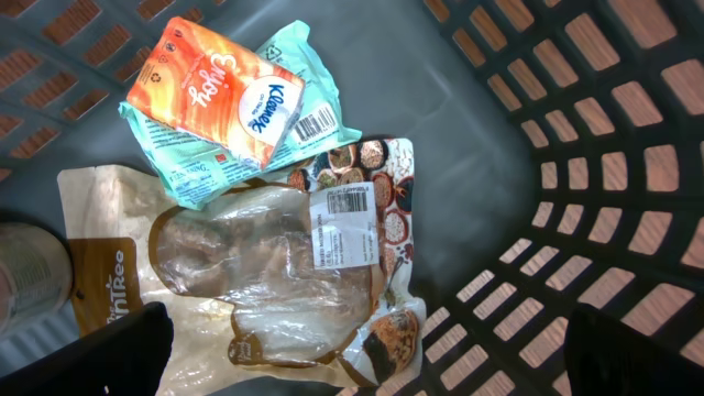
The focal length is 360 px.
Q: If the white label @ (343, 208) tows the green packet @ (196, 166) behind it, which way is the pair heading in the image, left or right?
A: right
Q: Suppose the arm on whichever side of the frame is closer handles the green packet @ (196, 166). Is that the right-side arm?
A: no
